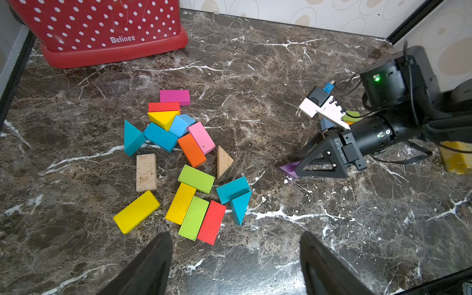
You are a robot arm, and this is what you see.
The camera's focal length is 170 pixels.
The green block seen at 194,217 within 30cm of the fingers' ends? yes
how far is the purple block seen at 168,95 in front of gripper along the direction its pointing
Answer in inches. roughly 11.5in
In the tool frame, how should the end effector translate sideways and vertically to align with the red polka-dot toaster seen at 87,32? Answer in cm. 26.2cm to the left; 12.8cm up
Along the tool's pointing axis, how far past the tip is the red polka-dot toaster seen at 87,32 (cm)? roughly 28.8cm
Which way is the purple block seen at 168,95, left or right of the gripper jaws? left
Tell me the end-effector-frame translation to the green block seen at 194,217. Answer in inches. 2.6in to the left; 5.2in down; 5.2in forward
